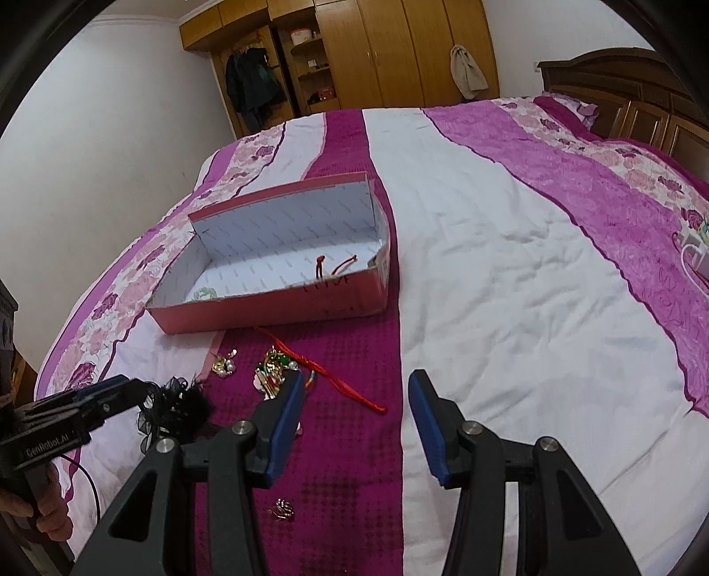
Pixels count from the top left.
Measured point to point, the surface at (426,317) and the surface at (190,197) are 1.115 meters apart.
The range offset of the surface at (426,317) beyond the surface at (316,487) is 0.080 meters.
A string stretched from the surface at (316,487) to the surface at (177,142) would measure 2.739 meters.
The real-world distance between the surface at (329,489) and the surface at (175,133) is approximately 2.776 meters.
